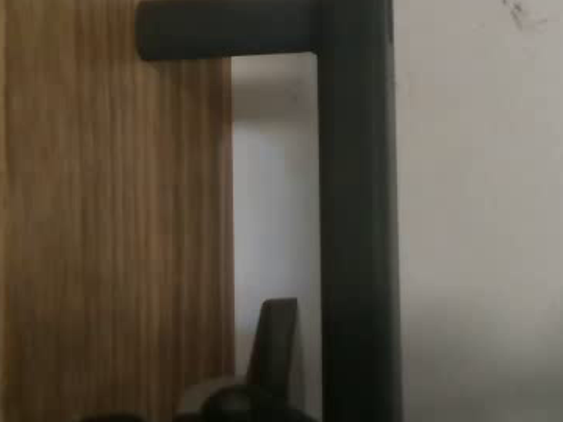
what is distance of pixel x=302, y=300 to the camera
Answer in centimeters.
26.5
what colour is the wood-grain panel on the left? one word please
brown
What distance is the handle at x=354, y=144 from the camera at (centimeters)?
19.0
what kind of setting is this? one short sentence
it's a close-up of a dark bar-shaped handle in front of a wood-grain panel and a pale, plain surface.
Estimate how far from the lens pixel x=14, y=355 is. Answer in centimeters.
16.2
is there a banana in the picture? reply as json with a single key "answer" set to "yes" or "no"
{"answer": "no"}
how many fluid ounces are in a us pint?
16 fluid ounces
Depth estimate for pixel x=100, y=174, please. Answer in centimeters.
19.1
